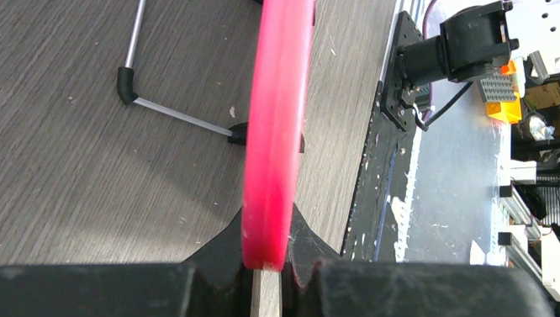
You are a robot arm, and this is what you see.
Question: Depth-wise, how much farther is the point at (546, 241) than the point at (122, 71)?
[A] 1.418 meters [B] 0.695 meters
Answer: B

Question: Depth-wise, how much farther is the point at (171, 117) than the point at (3, 213)?
[A] 0.350 meters [B] 0.725 meters [C] 0.169 meters [D] 0.082 meters
Answer: D

Question: Depth-wise, how much farther is the point at (385, 102) than the point at (185, 201)?
[A] 0.223 meters [B] 0.093 meters [C] 0.144 meters
Answer: A

